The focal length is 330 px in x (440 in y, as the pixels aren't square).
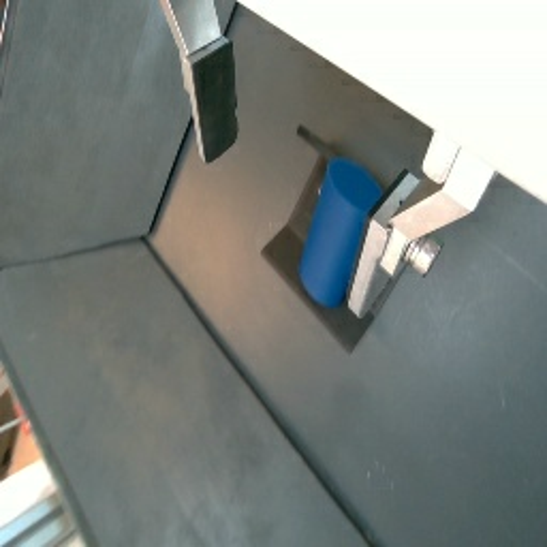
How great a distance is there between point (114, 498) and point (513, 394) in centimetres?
39.7

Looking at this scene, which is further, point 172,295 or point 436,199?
point 172,295

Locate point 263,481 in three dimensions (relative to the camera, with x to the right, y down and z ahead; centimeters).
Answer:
(-0.4, 17.1, 36.3)

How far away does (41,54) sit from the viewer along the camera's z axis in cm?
38.0

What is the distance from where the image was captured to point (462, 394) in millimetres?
302

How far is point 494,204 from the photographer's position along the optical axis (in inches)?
11.07

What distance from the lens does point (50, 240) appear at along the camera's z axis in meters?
0.461

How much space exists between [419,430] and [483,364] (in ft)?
0.247

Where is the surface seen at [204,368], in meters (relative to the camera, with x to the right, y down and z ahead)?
(-0.078, 0.088, 0.410)

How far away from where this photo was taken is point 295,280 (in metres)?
0.338

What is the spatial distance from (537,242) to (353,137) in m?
0.170

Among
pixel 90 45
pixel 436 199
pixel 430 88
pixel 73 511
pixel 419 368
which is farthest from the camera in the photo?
pixel 90 45

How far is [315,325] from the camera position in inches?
14.46

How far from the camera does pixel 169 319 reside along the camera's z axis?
435 millimetres

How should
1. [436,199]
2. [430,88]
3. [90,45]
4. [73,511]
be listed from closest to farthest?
[430,88], [436,199], [73,511], [90,45]

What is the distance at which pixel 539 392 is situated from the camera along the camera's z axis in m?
0.274

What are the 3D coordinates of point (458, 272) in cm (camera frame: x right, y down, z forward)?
(17.2, -0.1, 29.8)

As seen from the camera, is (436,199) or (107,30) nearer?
(436,199)

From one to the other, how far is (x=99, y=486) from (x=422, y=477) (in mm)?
337

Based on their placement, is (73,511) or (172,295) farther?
(172,295)

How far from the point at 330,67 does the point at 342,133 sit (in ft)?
0.176

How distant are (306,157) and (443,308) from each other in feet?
0.581

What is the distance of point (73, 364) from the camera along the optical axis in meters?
0.411
